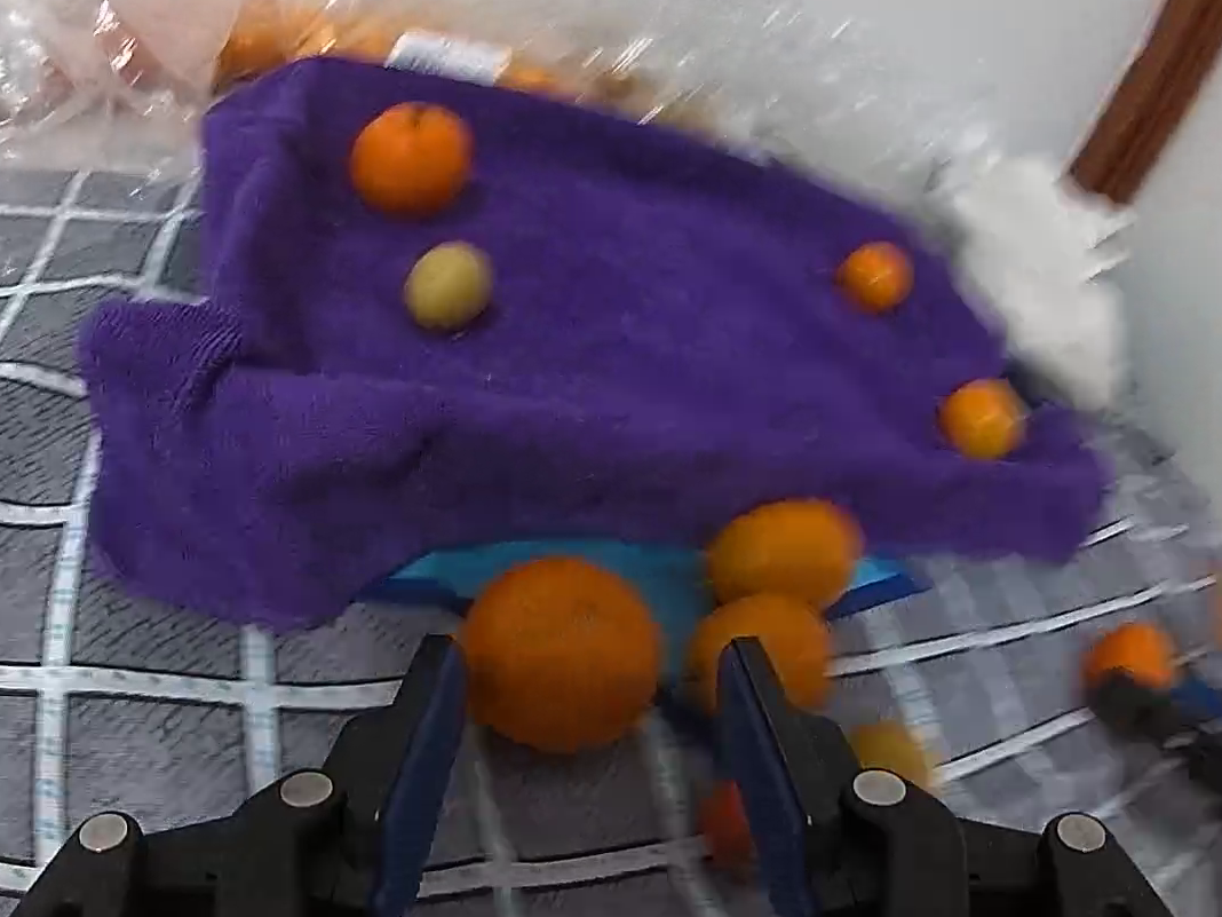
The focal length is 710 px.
In the image, is the label up or down from the purple towel at x=669, y=365?
=> up
Should the label go left or right if it is to be horizontally centred in this photo?
=> right
Picture-wise, is the label up or down from the small yellow-green fruit at x=453, y=277?
=> up
The small yellow-green fruit at x=453, y=277 is the goal; which way does the label move relative to the camera: farther or closer?
=> closer
left or right: which way does the small yellow-green fruit at x=453, y=277 go to reach the purple towel at x=669, y=365?
=> right
If the robot picked up the purple towel at x=669, y=365 and carried it over to the orange at x=561, y=643, would it move up or down in the image?
=> down
To reach where the purple towel at x=669, y=365 sits, must the orange at x=561, y=643 move closer to the camera or farther from the camera?
=> farther
